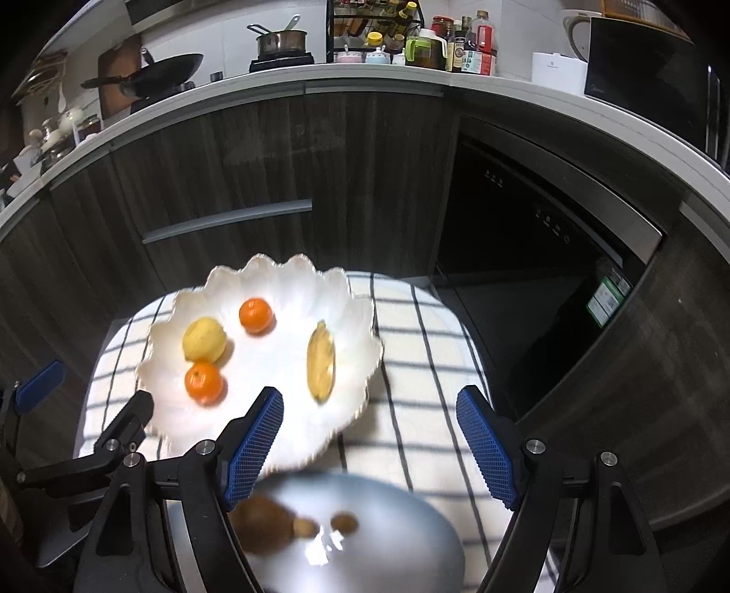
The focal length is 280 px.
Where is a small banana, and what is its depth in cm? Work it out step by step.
Pixel: (321, 361)
Opposite edges: (306, 362), (335, 362)
Apparent span = 335 - 306 = 29 px
Actual span ≈ 3.1 cm
Depth = focal length × actual span / apparent span = 280 × 3.1 / 29 = 29.9 cm
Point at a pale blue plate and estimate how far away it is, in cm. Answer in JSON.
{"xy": [401, 515], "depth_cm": 20.8}
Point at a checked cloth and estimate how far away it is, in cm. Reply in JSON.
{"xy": [433, 365], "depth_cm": 33.6}
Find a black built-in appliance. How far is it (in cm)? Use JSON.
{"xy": [524, 255], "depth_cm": 49.3}
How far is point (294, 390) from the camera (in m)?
0.303
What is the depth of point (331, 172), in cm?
69.6
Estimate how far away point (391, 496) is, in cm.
21.6
